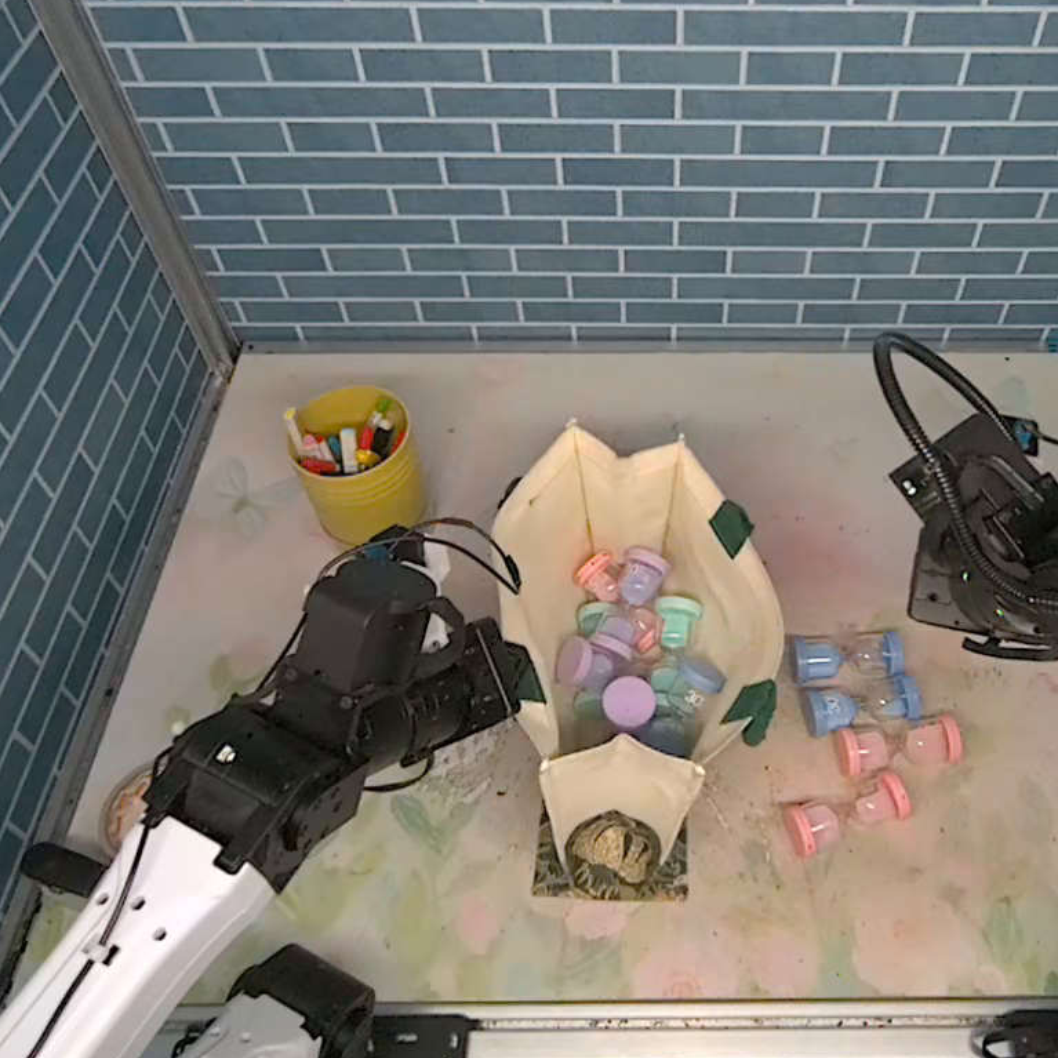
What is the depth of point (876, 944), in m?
0.816
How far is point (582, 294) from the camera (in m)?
1.218
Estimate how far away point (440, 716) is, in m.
0.627
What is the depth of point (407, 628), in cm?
56.5
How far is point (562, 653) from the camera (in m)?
0.909
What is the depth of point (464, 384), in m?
1.196
